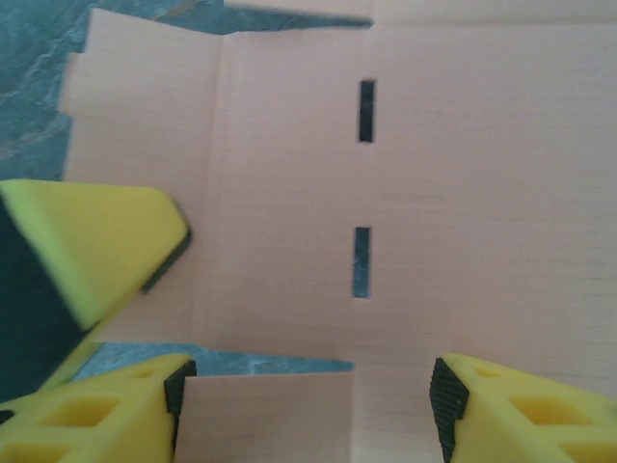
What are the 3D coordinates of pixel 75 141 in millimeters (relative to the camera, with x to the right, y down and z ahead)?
(-71, -26, 112)

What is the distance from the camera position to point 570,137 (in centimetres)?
10.6

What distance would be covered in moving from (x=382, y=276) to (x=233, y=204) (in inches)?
1.88

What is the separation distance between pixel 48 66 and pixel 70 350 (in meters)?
0.20

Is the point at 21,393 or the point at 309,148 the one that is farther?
the point at 309,148

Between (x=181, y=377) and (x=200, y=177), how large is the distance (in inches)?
2.27

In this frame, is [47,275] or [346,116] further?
[346,116]

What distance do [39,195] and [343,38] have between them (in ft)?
0.31

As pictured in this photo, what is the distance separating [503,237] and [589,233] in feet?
0.07

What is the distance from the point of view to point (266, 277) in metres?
0.11

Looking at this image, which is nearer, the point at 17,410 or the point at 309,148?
the point at 17,410

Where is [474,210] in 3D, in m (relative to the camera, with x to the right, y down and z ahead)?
(0.046, -0.005, 0.106)

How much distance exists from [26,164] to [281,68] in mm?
178

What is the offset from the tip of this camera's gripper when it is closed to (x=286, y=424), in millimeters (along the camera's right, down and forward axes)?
(-8, 21, 14)

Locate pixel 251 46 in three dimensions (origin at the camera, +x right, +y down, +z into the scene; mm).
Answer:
(-19, -58, 119)

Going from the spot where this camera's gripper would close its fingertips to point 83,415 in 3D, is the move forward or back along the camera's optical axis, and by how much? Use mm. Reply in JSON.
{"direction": "back", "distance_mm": 23}

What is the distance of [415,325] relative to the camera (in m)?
0.10

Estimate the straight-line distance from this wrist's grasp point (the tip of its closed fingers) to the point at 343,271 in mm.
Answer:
28

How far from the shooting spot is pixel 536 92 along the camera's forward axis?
0.11m

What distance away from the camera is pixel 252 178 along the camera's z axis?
0.368 ft

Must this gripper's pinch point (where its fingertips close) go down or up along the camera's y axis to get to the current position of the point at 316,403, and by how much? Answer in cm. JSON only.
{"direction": "down", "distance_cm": 1.7}

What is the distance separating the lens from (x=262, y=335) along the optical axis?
4.26 inches

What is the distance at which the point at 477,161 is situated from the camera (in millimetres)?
107

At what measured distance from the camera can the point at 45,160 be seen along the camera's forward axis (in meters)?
0.20

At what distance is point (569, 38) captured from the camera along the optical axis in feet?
0.36
